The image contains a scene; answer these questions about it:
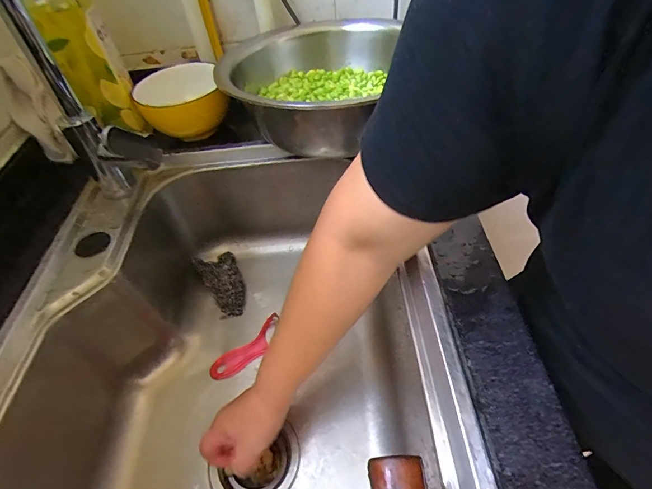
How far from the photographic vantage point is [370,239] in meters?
0.318

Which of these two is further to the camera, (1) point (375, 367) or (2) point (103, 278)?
(1) point (375, 367)

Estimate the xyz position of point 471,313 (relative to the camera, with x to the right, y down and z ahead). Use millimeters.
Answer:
(134, 63, 340)

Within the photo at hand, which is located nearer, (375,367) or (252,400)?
(252,400)

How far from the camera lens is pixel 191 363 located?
1.712ft

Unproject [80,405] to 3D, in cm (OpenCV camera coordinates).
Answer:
(-28.4, 18.6, 43.0)

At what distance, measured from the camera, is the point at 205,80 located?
23.69 inches

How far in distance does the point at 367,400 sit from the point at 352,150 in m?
0.319

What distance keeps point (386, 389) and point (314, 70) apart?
49.7cm

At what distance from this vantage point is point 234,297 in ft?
1.894

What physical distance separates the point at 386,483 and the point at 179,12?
2.537 feet

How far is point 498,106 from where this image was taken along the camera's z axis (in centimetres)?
24.3

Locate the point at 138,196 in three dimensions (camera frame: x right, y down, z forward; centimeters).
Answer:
(-25.4, -6.6, 50.2)

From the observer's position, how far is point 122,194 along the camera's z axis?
494 millimetres

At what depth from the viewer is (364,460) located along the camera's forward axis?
0.434 meters

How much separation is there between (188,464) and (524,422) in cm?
38.8

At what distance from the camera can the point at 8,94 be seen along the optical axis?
50.9 cm

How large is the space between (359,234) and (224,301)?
13.08 inches

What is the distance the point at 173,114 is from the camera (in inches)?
19.68

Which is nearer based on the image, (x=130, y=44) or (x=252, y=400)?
(x=252, y=400)

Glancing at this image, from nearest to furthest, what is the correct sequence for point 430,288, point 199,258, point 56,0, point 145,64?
point 430,288 < point 56,0 < point 199,258 < point 145,64

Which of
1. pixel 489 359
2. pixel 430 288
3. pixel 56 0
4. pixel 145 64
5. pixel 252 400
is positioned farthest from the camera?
pixel 145 64

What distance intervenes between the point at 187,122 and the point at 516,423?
20.38 inches
